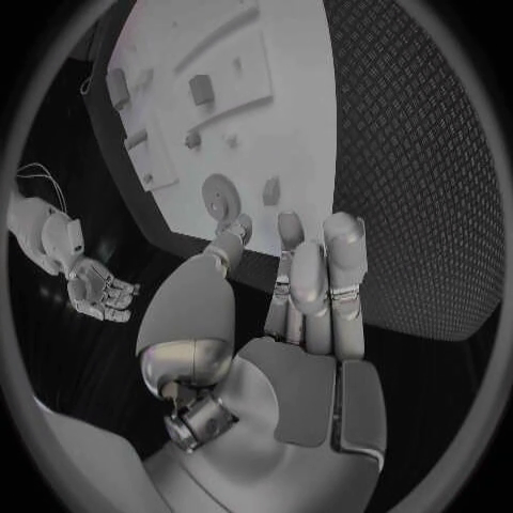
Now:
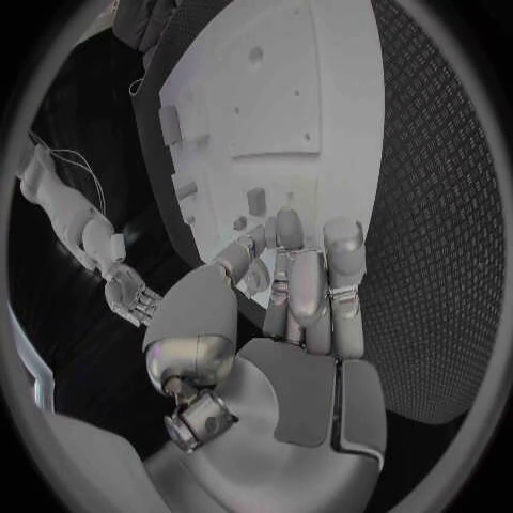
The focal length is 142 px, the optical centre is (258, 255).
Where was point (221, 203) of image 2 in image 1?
[172, 135]
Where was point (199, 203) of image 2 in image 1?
[153, 155]
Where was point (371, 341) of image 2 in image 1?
[381, 235]
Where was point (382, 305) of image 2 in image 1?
[382, 167]
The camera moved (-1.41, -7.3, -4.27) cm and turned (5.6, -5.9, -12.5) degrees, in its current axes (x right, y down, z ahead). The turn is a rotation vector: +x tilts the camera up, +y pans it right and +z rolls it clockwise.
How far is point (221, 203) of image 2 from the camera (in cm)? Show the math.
Same point in image 1: (172, 135)
Lens distortion: too large to triangulate
Depth by eye ≈ 21.6 cm
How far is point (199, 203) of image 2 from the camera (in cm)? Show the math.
Same point in image 1: (153, 155)
Lens distortion: too large to triangulate
Depth by eye ≈ 24.5 cm
